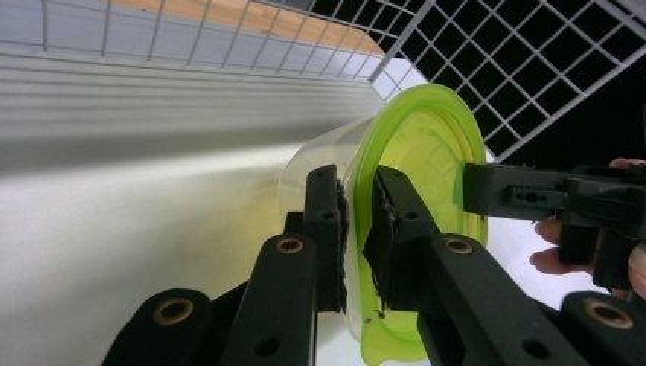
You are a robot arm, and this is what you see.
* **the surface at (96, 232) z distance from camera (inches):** 5
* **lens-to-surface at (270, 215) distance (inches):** 7
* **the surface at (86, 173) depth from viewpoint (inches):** 6
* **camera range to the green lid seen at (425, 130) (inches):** 7
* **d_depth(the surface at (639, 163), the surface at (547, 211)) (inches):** 1
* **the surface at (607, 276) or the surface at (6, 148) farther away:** surface at (607, 276)
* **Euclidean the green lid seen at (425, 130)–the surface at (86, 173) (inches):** 6
